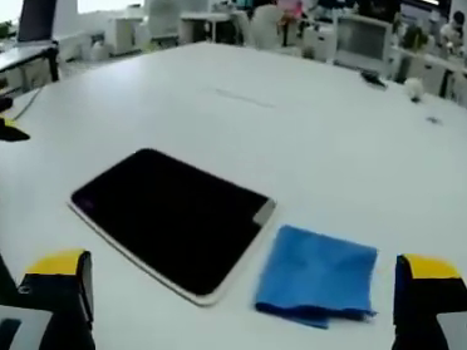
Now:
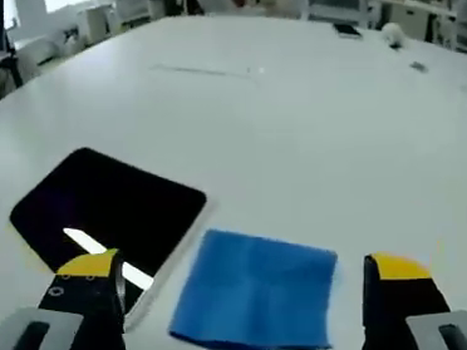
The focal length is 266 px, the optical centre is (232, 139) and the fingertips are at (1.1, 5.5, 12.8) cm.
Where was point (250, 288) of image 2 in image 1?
[316, 269]
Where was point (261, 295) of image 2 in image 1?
[324, 275]
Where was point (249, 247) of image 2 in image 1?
[314, 241]
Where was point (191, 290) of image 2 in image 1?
[271, 268]
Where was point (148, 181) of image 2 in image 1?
[218, 184]
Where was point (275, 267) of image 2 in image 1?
[334, 256]
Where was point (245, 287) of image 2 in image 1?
[312, 269]
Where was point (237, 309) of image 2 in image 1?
[307, 283]
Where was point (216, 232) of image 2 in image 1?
[289, 227]
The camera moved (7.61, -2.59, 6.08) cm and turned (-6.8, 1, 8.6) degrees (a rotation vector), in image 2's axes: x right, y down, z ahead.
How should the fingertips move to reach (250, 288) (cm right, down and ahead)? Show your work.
Same point in image 1: (316, 269)
Lens distortion: too large to triangulate
Estimated depth ~ 16.8 cm
Right of the camera ~ 1.2 cm
Down from the camera ~ 10.6 cm
From the fingertips = (right, down, depth) - fingertips = (1.2, 10.6, 16.8) - (1.1, 5.5, 12.8) = (0.1, 5.1, 4.0) cm
Would closing now pinch that exact spot? no
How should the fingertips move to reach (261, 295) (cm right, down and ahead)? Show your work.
Same point in image 1: (324, 275)
Lens distortion: large, but it mostly cancels out here
With the camera's turn undone = (324, 275) rotated by (6.8, -1, -8.6) degrees = (331, 223)
Parallax in y = 223 - 295 = -72 px
Pixels from centre = 223 - 139 = 84 px
Depth = (focal length * move down - pixels from centre * move ahead) / parallax = (266 * (-2.59) - 84 * 6.08) / (-72) = (-688.94 - 510.72) / (-72) = -1199.66 / (-72) = 16.7 cm
Right of the camera ~ 2.1 cm
Down from the camera ~ 11.3 cm
From the fingertips = (right, down, depth) - fingertips = (2.1, 11.3, 16.7) - (1.1, 5.5, 12.8) = (1.0, 5.8, 3.9) cm
Would closing now pinch that exact spot? no
